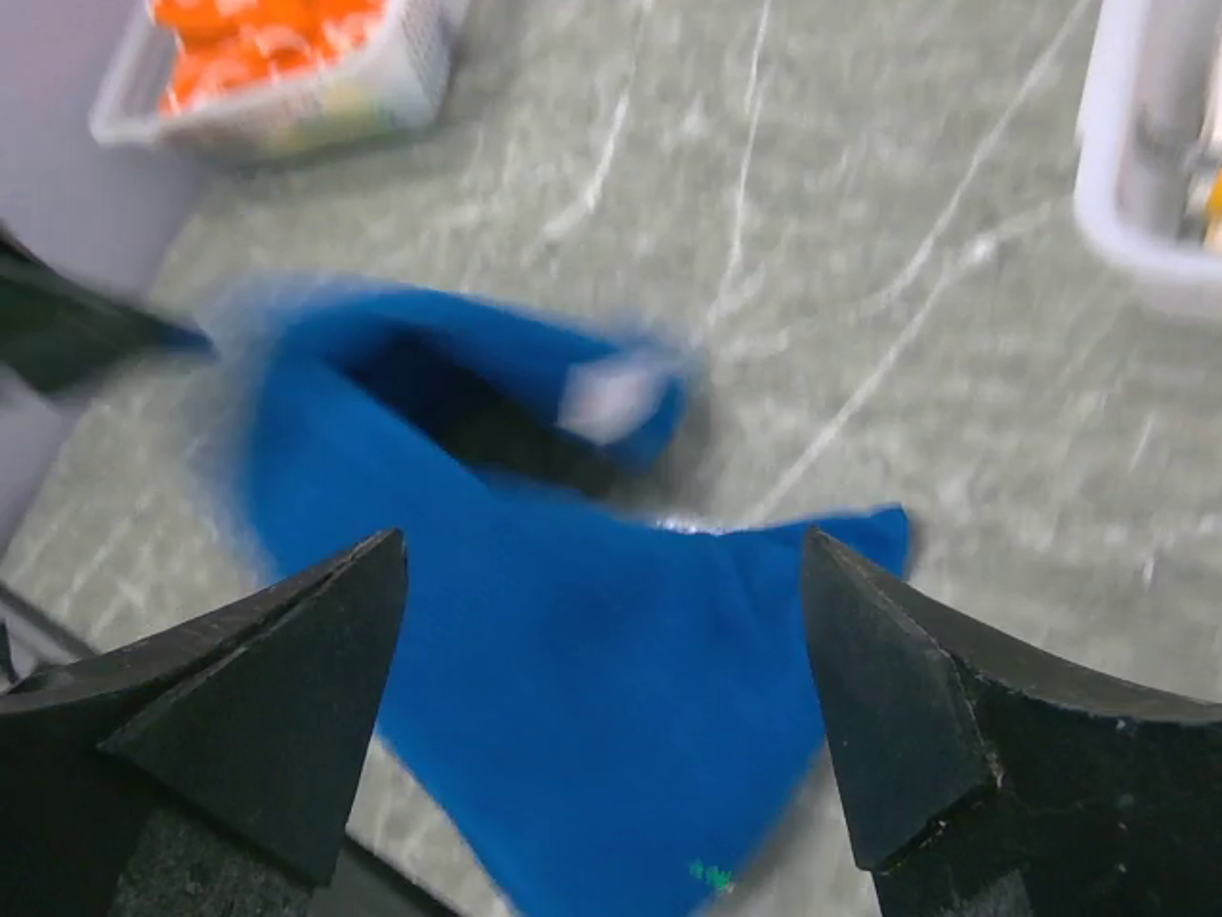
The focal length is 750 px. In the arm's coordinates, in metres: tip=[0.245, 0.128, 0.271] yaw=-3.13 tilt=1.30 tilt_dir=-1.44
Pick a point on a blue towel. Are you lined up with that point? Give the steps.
Blue towel: pixel (600, 702)
Where the gripper would land, going straight down: (834, 682)
Gap right in the image ≈ -0.100 m
Gap up in the image ≈ -0.010 m
Image right, in the arm's axes = (cos(yaw), sin(yaw)) = (cos(-3.13), sin(-3.13)) = (-1.000, -0.012)
Image up, in the arm's axes = (-sin(yaw), cos(yaw)) = (0.012, -1.000)
Move = gap right · image right + gap up · image up = -0.100 · (-1.000, -0.012) + (-0.010) · (0.012, -1.000) = (0.100, 0.011) m
Target = tip + move = (0.245, 0.128) + (0.100, 0.011) = (0.345, 0.139) m
Distance to move = √(0.100² + 0.011²) = 0.101 m
Lined up (within 0.02 m)? 0.101 ≥ 0.02, so no
